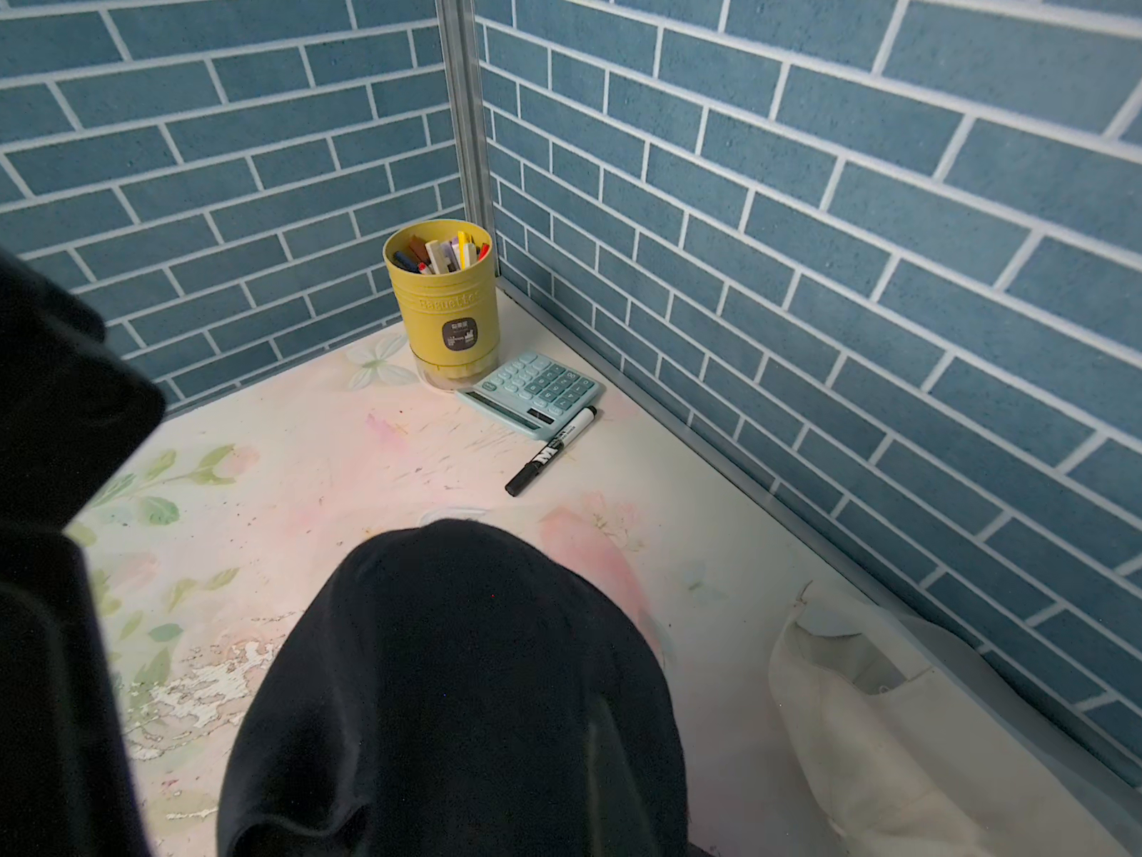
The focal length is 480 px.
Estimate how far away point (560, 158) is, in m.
0.571
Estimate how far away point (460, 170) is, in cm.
70.2
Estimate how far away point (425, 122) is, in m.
0.641
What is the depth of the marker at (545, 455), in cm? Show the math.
Real size ~ 14.4 cm
Opposite edges: (507, 493), (594, 408)
Apparent size = sqrt((594 - 507)**2 + (493 - 408)**2) = 122 px
Distance from the camera = focal length * real size / apparent size = 480 * 14.4 / 122 = 56.7 cm
